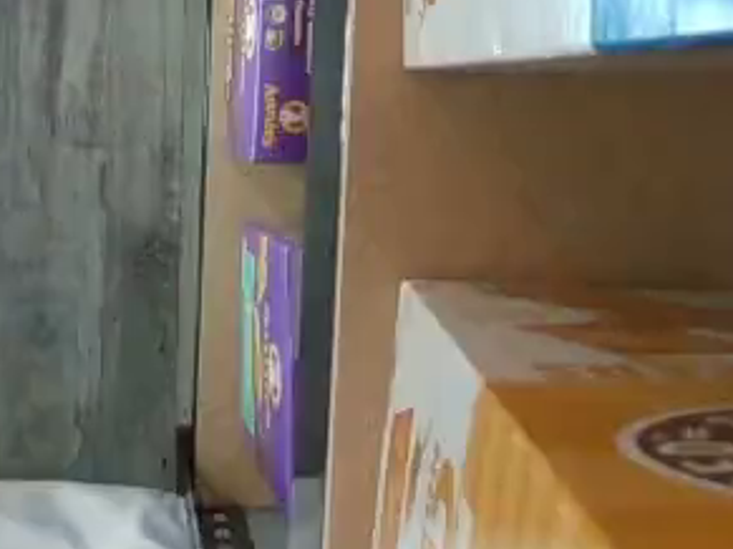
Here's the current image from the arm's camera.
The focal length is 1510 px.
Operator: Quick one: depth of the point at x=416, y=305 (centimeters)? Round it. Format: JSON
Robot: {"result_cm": 29}
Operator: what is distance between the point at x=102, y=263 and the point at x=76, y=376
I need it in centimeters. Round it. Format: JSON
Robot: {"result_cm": 8}
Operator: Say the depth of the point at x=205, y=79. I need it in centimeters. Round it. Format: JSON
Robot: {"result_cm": 102}
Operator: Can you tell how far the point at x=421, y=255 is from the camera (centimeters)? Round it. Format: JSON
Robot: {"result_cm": 32}
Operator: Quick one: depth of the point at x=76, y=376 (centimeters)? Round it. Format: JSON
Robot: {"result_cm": 103}
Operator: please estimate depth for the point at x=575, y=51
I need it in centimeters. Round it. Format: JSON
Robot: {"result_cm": 19}
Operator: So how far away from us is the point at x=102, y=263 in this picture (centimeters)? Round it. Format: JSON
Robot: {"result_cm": 103}
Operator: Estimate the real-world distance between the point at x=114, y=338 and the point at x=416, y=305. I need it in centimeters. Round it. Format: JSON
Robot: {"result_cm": 76}
